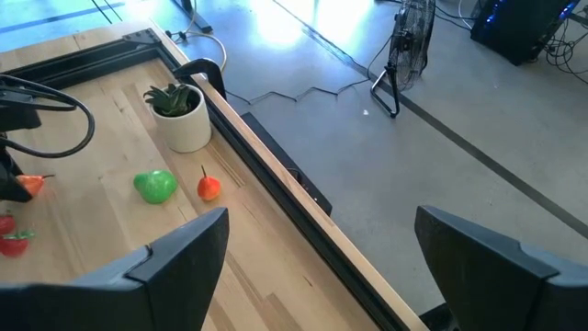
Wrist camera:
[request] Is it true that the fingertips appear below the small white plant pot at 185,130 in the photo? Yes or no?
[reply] Yes.
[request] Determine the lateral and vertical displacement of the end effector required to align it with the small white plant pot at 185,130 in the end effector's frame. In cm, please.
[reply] The gripper should go 17.5cm left and 4.6cm down.
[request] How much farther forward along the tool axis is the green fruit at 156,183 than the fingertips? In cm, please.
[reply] 27.2cm along the approach axis.
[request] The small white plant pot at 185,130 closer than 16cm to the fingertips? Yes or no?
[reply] no
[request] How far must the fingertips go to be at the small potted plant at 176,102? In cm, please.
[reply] 37.7cm in a straight line.
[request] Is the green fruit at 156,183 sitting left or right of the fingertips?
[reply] For the green fruit at 156,183, it's left.
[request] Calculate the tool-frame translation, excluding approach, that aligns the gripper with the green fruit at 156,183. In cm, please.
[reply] You'd move 20.5cm left and 10.8cm down.
